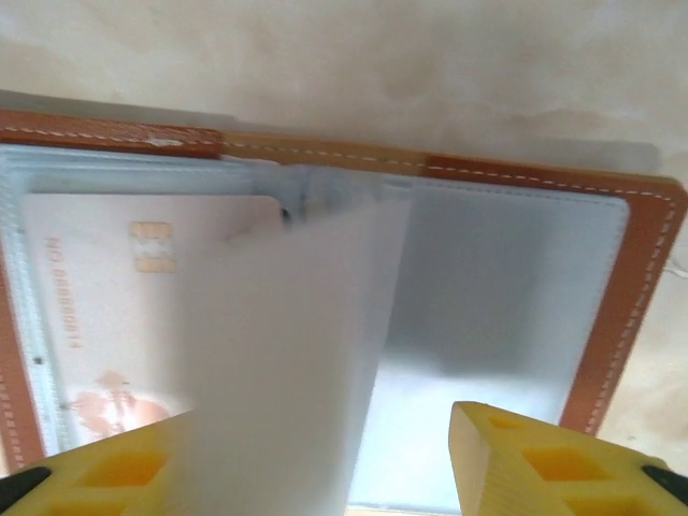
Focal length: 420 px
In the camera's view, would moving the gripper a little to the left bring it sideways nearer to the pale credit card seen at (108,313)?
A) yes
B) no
A)
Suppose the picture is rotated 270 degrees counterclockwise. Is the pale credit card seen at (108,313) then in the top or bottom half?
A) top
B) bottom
A)
